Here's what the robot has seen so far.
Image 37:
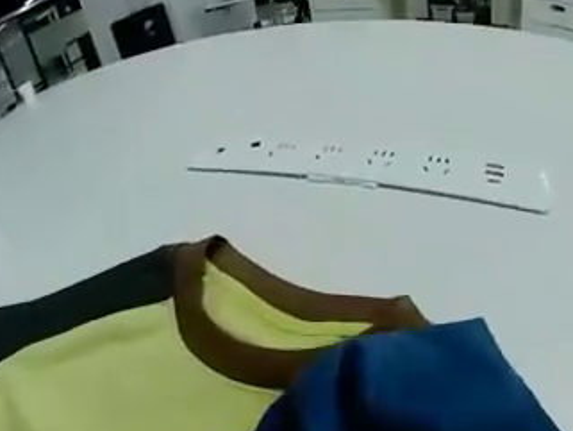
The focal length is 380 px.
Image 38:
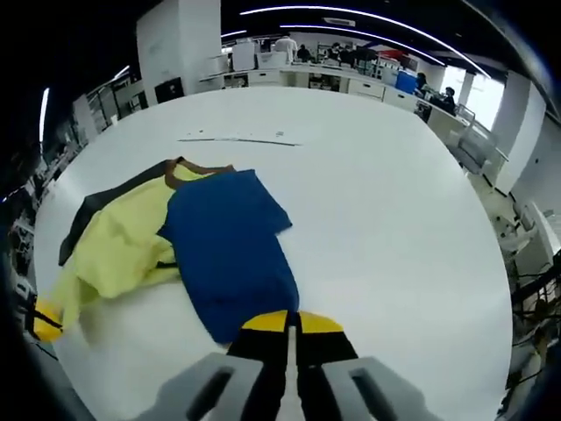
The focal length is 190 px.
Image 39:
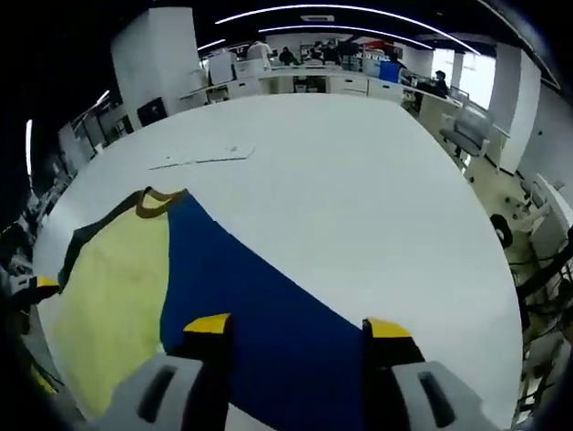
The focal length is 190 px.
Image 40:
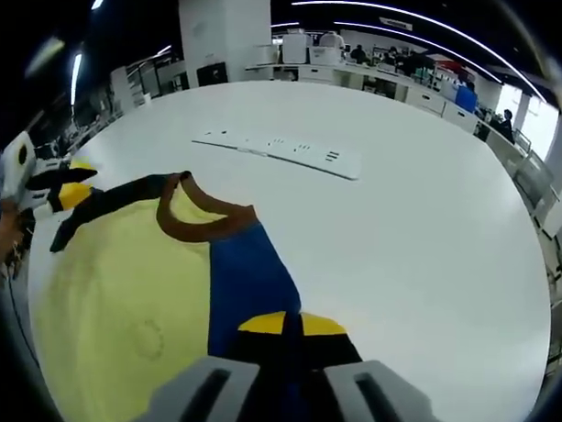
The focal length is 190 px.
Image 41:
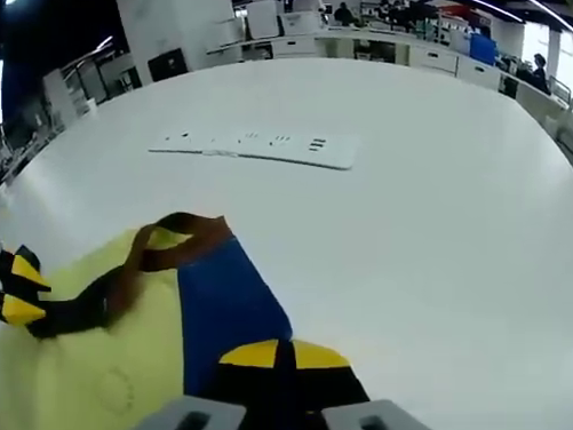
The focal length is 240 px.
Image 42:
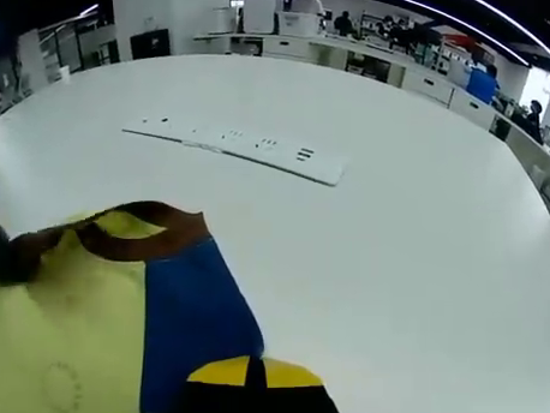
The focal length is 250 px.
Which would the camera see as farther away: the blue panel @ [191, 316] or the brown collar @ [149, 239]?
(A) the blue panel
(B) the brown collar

B

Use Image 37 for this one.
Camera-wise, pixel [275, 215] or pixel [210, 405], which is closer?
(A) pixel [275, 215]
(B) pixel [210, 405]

B

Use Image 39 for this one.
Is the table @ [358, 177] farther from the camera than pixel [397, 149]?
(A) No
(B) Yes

A

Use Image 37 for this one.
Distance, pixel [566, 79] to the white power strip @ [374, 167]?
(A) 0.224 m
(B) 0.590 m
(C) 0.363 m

C

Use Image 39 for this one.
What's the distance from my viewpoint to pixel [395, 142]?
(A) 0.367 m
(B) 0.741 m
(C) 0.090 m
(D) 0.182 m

A

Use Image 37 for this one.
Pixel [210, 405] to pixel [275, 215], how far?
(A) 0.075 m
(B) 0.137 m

B

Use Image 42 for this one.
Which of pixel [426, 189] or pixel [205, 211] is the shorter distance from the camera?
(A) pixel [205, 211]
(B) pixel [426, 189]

A

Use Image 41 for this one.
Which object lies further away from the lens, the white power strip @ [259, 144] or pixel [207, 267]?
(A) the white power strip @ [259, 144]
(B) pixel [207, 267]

A

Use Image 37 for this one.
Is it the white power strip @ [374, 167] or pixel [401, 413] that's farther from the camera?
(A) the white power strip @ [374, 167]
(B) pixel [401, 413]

A

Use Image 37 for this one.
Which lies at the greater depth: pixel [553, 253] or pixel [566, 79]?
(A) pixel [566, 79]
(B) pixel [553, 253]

A

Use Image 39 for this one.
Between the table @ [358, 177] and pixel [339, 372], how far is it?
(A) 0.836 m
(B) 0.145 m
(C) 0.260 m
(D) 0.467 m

C

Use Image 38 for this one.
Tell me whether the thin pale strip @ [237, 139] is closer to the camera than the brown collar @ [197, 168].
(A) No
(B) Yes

A

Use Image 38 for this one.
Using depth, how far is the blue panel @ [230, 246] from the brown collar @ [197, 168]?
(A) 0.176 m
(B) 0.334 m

A

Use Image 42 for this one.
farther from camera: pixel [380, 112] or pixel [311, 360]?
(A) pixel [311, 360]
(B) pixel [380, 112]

B

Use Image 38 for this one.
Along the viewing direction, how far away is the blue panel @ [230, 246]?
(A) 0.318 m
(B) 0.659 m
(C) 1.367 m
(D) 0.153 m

D

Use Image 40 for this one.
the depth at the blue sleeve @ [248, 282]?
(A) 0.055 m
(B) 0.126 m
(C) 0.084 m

B

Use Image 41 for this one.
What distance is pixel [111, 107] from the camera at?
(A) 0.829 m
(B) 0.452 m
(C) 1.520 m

A

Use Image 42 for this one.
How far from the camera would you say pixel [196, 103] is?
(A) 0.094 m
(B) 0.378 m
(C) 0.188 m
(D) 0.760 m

B

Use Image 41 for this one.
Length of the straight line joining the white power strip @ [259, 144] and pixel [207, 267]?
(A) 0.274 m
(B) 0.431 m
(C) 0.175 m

C

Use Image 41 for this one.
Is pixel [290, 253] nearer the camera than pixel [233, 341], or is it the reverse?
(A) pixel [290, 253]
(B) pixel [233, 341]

B

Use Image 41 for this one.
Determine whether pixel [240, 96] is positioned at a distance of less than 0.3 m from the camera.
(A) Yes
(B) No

B

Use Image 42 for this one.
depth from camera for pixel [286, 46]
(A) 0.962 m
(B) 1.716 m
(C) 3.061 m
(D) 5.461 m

B

